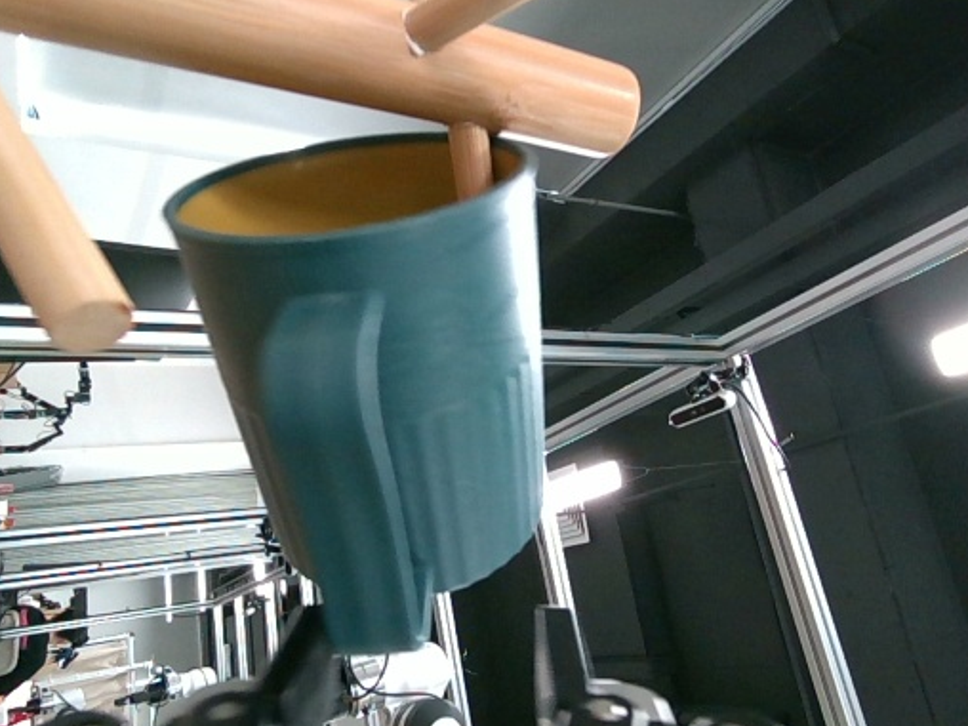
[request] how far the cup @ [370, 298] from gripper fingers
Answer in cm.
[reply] 9.6cm
